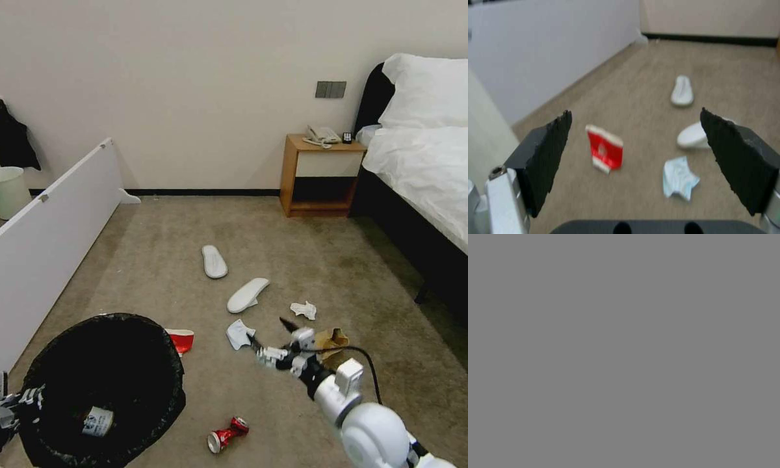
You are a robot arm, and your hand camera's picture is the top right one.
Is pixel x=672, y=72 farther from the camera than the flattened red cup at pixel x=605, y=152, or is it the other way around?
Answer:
pixel x=672, y=72
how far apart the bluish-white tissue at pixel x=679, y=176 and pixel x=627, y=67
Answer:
84.4 cm
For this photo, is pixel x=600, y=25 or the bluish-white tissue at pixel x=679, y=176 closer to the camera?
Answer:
the bluish-white tissue at pixel x=679, y=176
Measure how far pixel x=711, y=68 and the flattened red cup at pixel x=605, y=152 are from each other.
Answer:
87.6 cm
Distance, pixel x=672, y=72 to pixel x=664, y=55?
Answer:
28.2 cm
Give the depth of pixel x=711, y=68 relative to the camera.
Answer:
105.1 cm
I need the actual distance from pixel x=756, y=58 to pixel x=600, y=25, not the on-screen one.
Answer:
110.9 cm
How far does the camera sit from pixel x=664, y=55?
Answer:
130.0 cm
